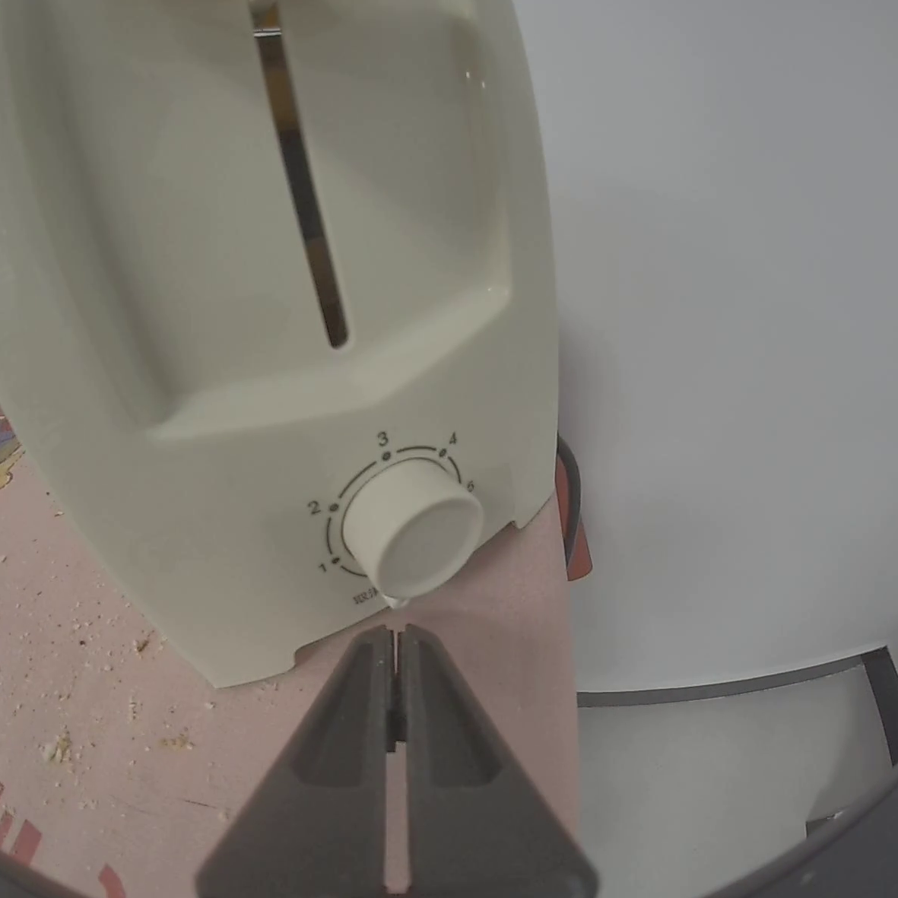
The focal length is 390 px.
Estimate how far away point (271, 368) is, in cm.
6.7
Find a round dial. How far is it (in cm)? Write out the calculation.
Pixel: (407, 537)
Endpoints: (362, 567), (462, 485)
Size in the image = √((462 − 362)² + (567 − 485)²) = 129 px
True size ≈ 2.7 cm
Distance = focal length × true size / size in the image = 390 × 2.7 / 129 = 8.2 cm
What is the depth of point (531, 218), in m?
0.084
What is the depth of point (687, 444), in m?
0.297
